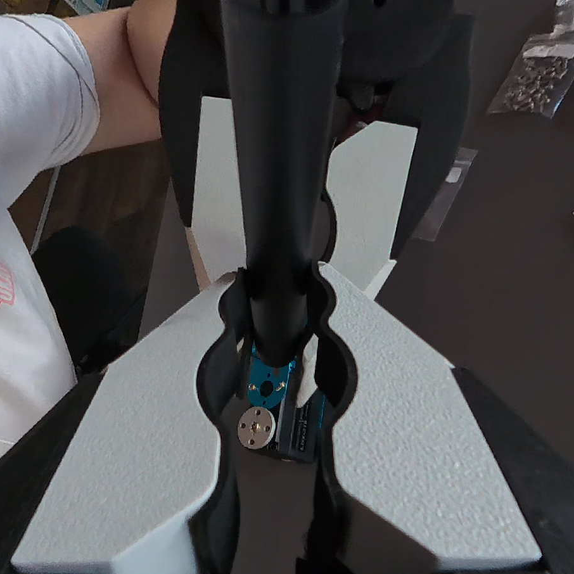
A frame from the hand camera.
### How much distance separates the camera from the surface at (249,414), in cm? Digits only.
24.5

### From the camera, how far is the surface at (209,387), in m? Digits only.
0.096

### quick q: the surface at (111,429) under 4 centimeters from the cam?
No.

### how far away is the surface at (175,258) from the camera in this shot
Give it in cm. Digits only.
40.6

